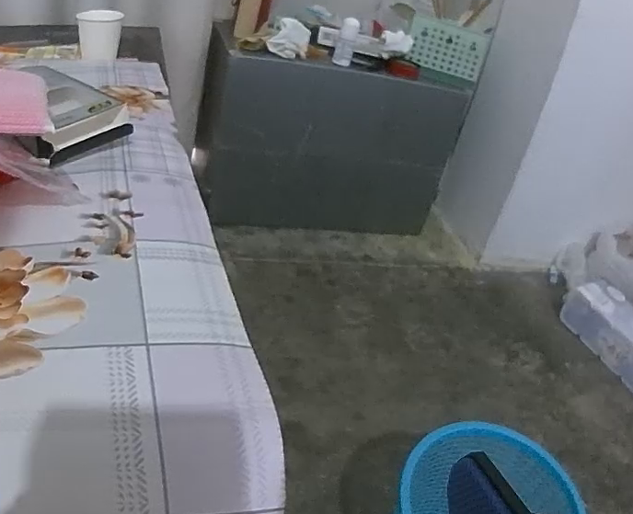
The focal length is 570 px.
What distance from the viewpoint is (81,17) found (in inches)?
28.24

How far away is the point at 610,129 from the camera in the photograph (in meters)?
1.232

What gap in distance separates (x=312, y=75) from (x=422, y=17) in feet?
0.985

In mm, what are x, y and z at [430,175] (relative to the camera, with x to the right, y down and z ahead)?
(267, -191, 1295)

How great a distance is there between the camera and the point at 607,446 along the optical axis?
37.91 inches

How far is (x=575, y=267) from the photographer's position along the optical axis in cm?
139.1

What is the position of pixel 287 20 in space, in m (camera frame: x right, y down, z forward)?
(-0.043, -0.466, 1.048)

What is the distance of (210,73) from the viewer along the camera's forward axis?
1131mm

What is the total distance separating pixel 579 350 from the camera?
119.6 cm

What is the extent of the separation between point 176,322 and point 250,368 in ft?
0.152

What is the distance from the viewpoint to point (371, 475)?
2.578 feet

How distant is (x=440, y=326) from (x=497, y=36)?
72.5 cm

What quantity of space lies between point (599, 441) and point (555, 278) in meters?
0.544

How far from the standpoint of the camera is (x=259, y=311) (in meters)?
1.025

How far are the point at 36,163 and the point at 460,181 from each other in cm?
119.8

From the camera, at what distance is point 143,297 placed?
11.40 inches

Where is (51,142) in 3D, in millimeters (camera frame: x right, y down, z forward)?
(-193, -90, 383)

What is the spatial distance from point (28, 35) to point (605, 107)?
1.231 metres

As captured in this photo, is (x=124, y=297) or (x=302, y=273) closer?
(x=124, y=297)

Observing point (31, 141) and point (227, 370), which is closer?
point (227, 370)

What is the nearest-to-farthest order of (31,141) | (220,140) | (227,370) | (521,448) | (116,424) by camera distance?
(116,424) < (227,370) < (31,141) < (521,448) < (220,140)

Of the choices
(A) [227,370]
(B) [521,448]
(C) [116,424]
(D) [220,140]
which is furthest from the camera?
(D) [220,140]

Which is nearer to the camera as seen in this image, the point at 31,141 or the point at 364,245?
the point at 31,141
